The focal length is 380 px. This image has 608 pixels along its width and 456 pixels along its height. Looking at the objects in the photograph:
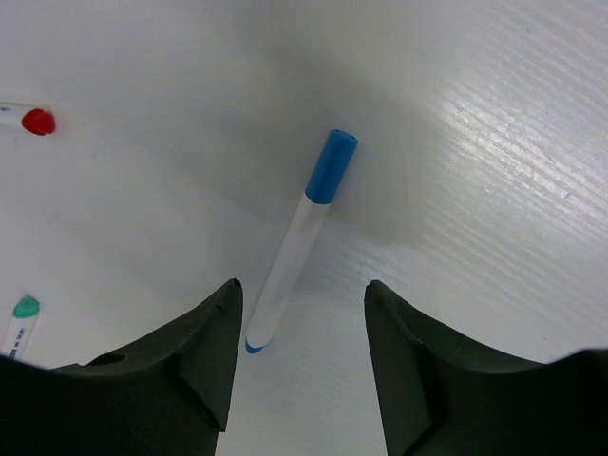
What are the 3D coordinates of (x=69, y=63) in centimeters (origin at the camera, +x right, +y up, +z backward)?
(-11.0, 7.8, -16.9)

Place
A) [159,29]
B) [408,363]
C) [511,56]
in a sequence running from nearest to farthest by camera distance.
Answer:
[408,363] → [511,56] → [159,29]

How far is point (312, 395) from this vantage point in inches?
8.22

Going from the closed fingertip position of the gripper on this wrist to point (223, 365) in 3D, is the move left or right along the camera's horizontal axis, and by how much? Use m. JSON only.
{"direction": "left", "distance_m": 0.023}

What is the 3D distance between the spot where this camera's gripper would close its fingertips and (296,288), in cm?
3.8

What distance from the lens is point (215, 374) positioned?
10.1cm

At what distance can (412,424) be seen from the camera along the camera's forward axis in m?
0.08

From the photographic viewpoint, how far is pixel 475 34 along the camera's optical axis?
0.434 ft

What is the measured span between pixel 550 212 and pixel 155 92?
0.17m

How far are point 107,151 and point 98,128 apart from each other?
1.1cm

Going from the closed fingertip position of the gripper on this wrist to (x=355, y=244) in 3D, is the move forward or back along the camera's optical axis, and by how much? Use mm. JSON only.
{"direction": "forward", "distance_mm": 22}

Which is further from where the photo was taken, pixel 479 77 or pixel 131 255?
pixel 131 255

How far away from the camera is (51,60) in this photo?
0.17m

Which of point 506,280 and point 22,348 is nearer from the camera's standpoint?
point 506,280

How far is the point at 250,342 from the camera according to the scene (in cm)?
20.3

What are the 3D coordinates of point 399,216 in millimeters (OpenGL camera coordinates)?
(38, 7, -162)

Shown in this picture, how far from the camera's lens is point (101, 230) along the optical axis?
199 millimetres

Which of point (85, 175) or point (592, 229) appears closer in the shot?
point (592, 229)

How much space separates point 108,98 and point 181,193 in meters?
0.05

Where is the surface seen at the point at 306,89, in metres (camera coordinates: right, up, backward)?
(-0.002, 0.058, -0.152)

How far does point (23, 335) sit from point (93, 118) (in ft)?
0.53

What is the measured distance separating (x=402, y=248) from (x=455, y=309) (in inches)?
1.52

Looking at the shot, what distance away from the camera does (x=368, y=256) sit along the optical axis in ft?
0.56

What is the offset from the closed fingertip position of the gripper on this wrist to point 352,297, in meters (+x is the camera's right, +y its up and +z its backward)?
(0.023, -0.010, -0.032)

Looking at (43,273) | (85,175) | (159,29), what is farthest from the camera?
(43,273)

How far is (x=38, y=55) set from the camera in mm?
171

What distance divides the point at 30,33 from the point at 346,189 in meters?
0.16
